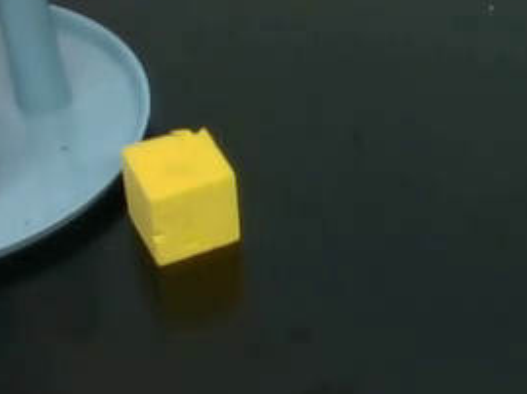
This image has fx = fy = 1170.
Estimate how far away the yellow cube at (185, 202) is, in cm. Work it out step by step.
Physical span ≈ 4.7 cm
Edge pixels: (163, 137), (202, 252)
Span in pixels = √((202 − 163)² + (252 − 137)²) = 121 px
Distance = focal length × physical span / span in pixels = 1170 × 4.7 / 121 = 45.4 cm
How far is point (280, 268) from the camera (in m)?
0.449
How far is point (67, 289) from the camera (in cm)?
43.3
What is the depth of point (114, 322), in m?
0.423
